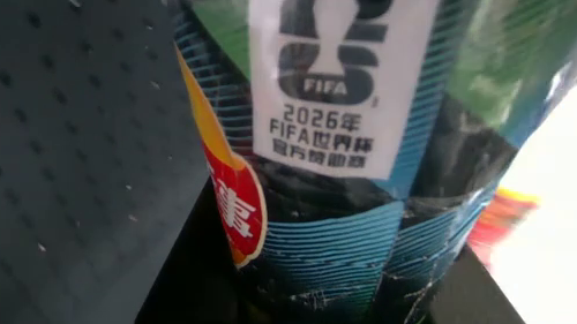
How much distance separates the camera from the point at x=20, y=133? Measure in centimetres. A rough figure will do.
Its depth is about 21 centimetres.
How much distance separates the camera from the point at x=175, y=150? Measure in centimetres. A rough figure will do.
Its depth is about 34 centimetres.
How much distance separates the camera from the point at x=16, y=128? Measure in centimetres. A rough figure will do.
Its depth is about 20 centimetres.
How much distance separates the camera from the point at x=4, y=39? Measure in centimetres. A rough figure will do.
Its depth is about 18 centimetres.
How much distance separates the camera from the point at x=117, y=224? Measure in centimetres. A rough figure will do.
Its depth is about 31 centimetres.
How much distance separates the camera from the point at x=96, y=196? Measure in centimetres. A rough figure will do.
Its depth is about 28 centimetres.
